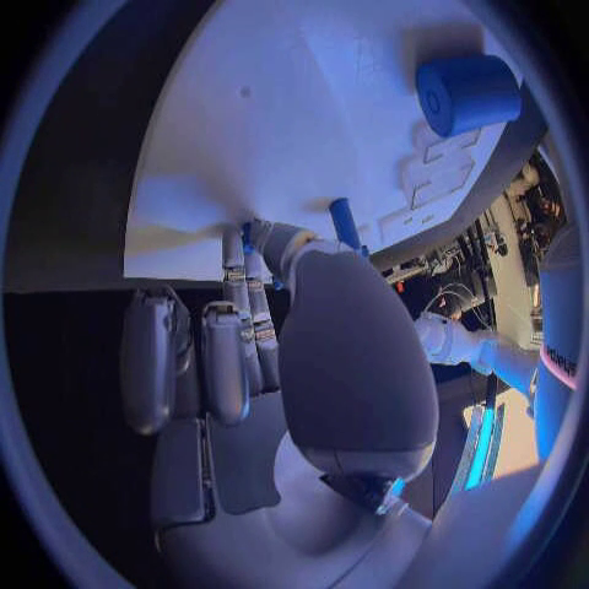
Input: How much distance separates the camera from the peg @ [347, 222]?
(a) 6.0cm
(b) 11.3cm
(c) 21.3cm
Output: b
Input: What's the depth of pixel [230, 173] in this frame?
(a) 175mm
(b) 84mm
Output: b
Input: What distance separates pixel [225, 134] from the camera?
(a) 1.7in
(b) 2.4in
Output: b
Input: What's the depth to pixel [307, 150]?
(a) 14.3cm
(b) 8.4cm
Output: b
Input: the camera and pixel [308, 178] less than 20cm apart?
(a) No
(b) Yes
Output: b
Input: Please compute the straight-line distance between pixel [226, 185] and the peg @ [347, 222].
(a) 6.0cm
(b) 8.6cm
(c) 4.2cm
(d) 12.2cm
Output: b
